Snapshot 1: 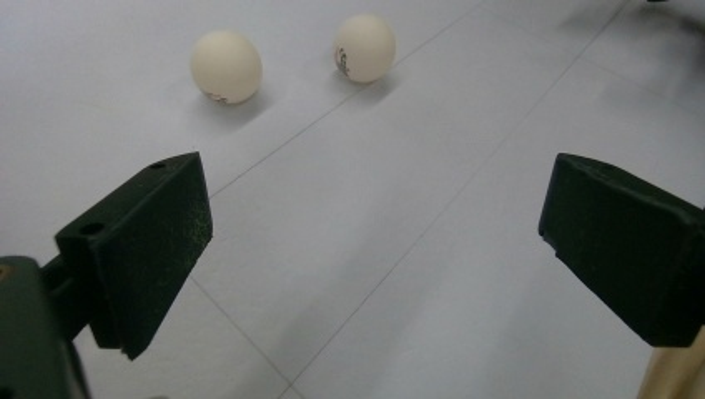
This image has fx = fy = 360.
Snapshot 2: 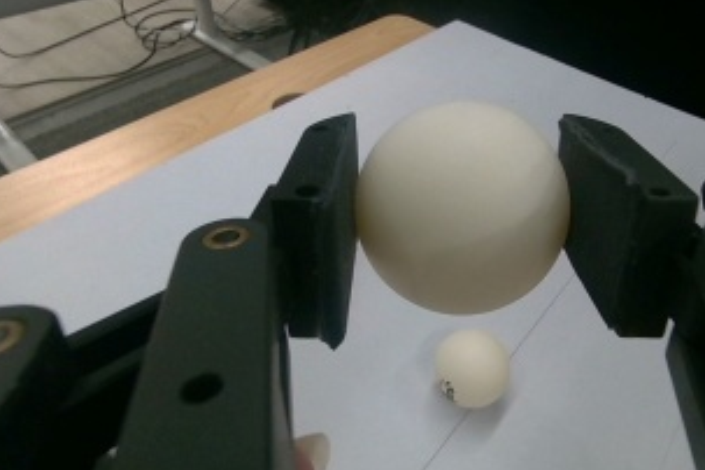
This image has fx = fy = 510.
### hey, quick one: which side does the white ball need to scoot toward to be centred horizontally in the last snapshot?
left

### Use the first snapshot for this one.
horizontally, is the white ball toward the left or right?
left

